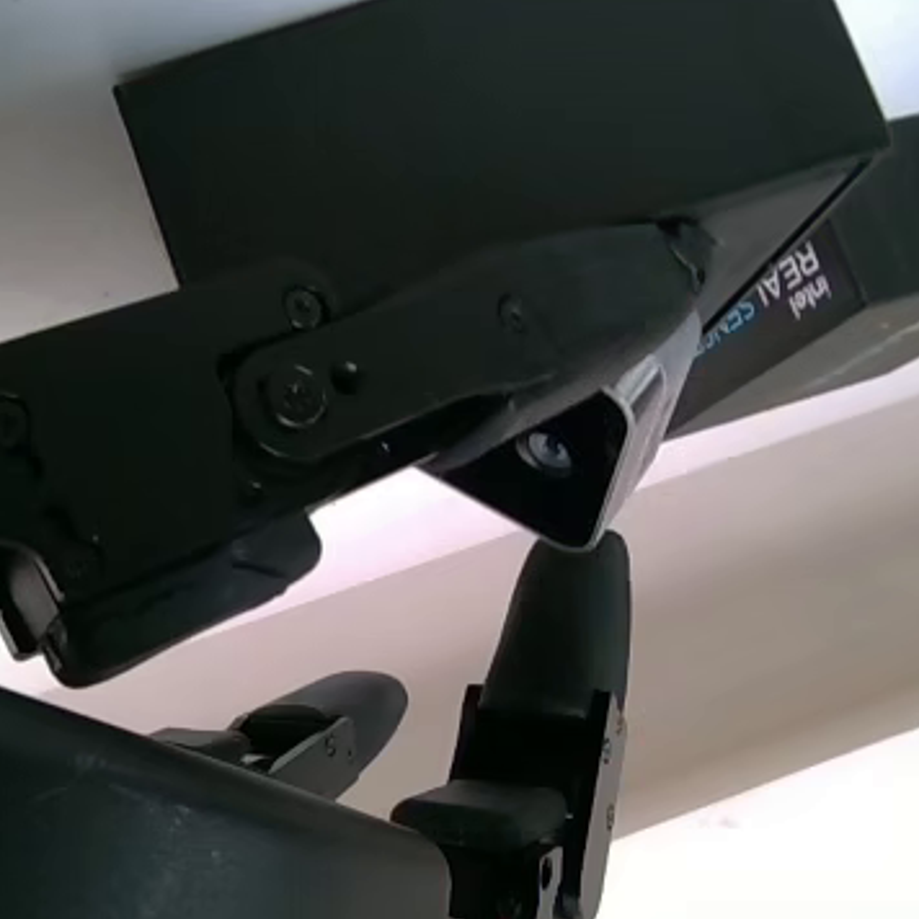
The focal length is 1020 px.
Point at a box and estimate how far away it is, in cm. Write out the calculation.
Position in the image: (489, 91)
Endpoints: (140, 170), (862, 76)
Size in pixels = sqrt((862 - 140)^2 + (170 - 76)^2) = 728 px
True size: about 9.5 cm
Distance = focal length * true size / size in pixels = 1020 * 9.5 / 728 = 13.3 cm
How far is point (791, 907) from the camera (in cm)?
98.4
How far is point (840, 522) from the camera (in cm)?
91.7
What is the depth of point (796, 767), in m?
0.93
